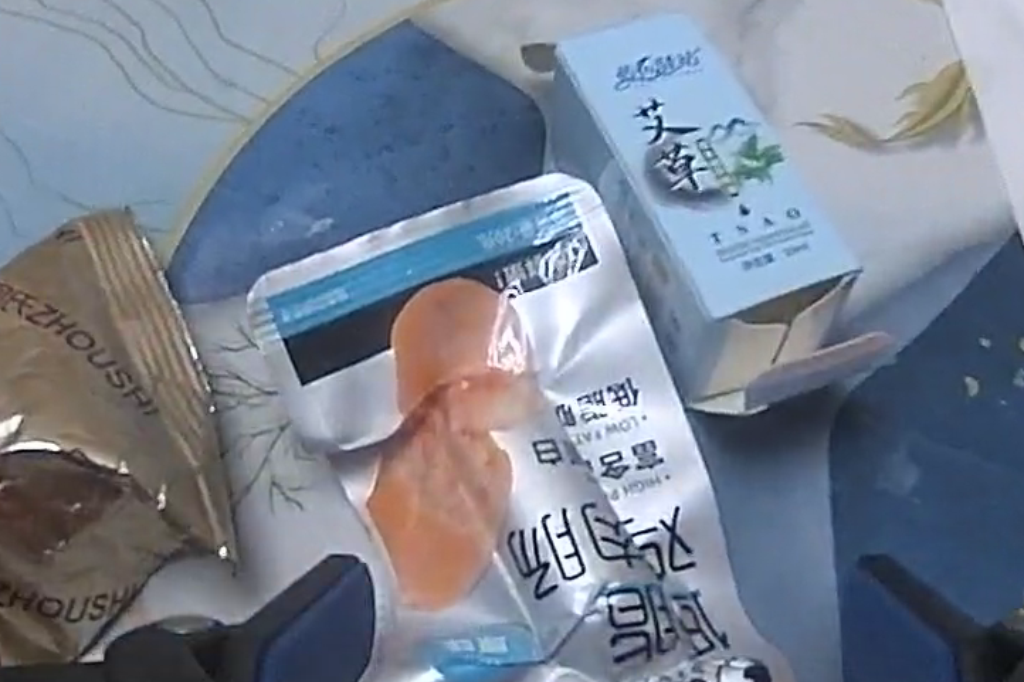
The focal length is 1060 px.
Q1. How far is the light blue carton from where the picture was taken? A rough figure will do.
A1. I'd say 179 millimeters.

Q2. How far is the brown foil packet at x=26, y=471 from where the picture was taken? A rough figure will do.
A2. I'd say 149 millimeters.

Q3. Wider than 10 millimeters? I mean the light blue carton. Return a boolean.
A3. True

Q4. distance from the brown foil packet at x=26, y=471 to the light blue carton at x=743, y=265? A rough figure will do.
A4. Roughly 124 millimeters.

